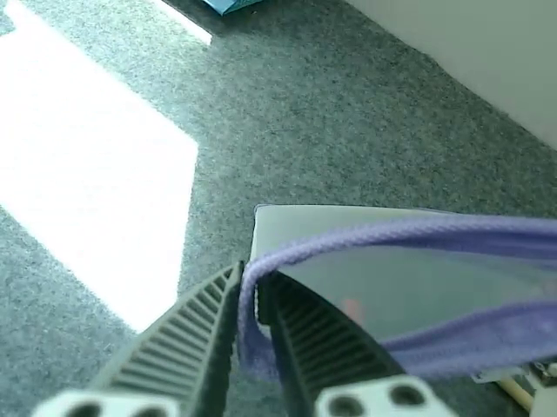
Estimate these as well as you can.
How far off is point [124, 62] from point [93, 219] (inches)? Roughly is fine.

The distance is about 6 in.

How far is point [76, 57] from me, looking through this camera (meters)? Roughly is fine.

About 0.33 m.

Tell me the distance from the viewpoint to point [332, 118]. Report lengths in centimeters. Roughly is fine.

It's about 37 cm away.

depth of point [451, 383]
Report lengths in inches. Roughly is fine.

Maybe 11 in.

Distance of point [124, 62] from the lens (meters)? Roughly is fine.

Roughly 0.34 m from the viewpoint.

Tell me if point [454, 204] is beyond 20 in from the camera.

no

